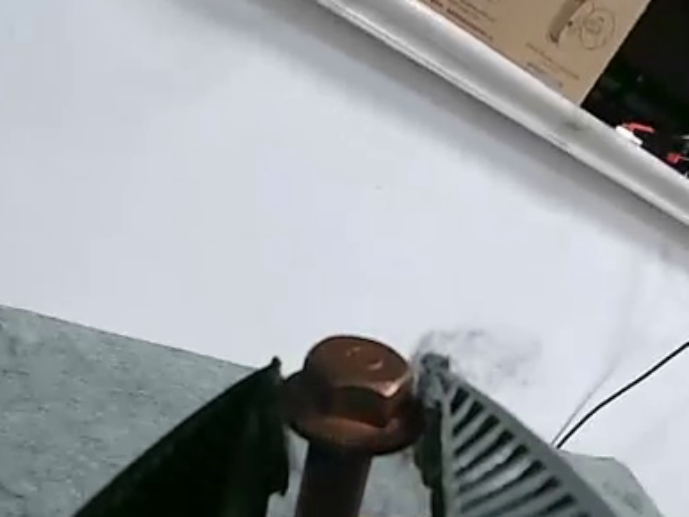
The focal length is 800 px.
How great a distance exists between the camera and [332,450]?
4.28 inches

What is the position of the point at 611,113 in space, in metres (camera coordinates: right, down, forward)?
(0.221, -0.120, 0.668)

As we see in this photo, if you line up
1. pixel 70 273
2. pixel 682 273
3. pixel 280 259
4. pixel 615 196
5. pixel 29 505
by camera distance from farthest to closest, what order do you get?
pixel 682 273 → pixel 615 196 → pixel 280 259 → pixel 70 273 → pixel 29 505

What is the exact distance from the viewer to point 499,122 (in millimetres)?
543

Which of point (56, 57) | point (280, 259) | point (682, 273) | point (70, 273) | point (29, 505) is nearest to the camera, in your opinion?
point (29, 505)

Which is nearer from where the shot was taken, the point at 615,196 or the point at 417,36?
the point at 417,36

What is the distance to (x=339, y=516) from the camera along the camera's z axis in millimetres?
116

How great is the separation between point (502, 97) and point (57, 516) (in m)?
0.354

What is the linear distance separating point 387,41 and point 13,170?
208 millimetres

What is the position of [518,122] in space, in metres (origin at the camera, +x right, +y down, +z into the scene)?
(0.115, -0.090, 0.532)

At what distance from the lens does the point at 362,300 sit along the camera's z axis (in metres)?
0.558

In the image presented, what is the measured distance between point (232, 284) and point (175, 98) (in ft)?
0.410

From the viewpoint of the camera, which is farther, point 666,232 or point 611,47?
point 666,232

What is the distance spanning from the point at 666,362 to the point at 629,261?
5.21 inches

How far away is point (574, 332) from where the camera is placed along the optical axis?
0.669m

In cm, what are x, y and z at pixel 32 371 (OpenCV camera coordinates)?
(-16.2, 5.9, 41.7)

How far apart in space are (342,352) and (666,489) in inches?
31.82

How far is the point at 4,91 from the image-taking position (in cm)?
39.9

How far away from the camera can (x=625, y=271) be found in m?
0.662

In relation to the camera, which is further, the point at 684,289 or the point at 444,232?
the point at 684,289

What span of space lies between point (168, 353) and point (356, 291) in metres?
0.134

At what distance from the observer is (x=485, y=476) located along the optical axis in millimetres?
97

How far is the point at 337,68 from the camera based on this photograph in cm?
47.5
